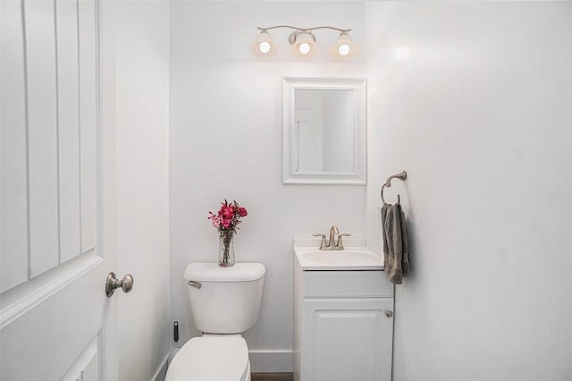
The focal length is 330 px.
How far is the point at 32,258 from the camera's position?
492 mm

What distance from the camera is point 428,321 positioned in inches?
49.4

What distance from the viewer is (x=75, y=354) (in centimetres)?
63

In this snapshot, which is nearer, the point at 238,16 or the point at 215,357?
the point at 215,357

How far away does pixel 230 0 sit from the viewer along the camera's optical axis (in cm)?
204

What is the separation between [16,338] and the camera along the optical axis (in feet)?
1.48

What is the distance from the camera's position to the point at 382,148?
1801mm

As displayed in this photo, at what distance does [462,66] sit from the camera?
1.05m

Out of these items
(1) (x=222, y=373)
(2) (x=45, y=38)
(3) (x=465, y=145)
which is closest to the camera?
(2) (x=45, y=38)

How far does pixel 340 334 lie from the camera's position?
1.60 metres

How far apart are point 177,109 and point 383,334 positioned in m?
1.72

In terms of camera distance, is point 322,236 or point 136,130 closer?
point 136,130

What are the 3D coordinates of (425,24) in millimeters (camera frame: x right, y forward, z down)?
(554, 1300, -657)

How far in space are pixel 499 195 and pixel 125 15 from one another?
61.0 inches

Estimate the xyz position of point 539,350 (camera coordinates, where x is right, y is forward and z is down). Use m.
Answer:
(0.61, 0.80, 0.39)

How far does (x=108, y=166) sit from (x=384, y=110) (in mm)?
1414

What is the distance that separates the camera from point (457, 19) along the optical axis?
1092mm

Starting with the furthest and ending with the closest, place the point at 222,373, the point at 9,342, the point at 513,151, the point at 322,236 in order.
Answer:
the point at 322,236, the point at 222,373, the point at 513,151, the point at 9,342

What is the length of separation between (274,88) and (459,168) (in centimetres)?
131

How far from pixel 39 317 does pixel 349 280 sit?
1.32 m

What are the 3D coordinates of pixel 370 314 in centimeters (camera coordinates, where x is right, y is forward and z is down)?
(41, 160, 61)

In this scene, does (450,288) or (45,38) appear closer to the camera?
(45,38)

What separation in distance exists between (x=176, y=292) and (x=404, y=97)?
172cm
